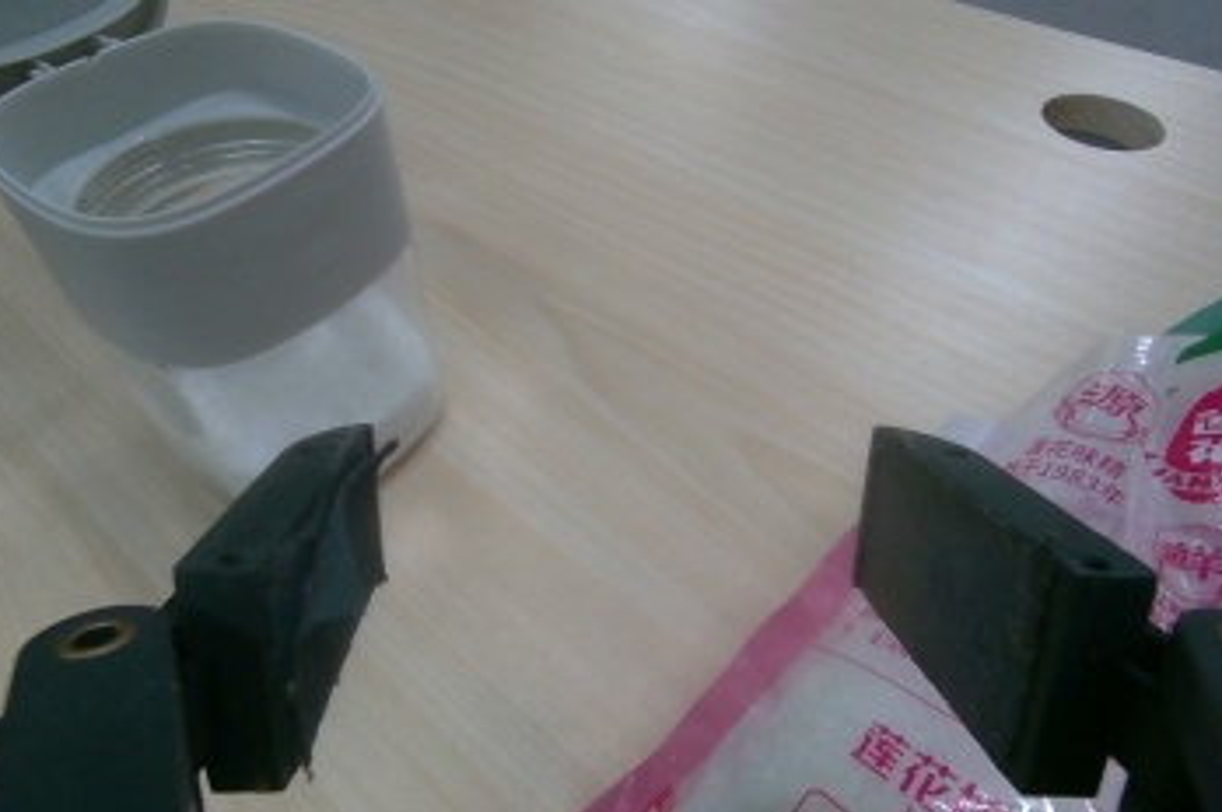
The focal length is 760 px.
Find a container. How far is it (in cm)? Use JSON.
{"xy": [229, 225], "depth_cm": 14.2}
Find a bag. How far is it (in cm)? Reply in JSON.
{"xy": [1206, 456], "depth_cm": 15.2}
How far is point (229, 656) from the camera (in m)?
0.066
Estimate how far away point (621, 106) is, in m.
0.353
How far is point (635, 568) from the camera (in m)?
0.204
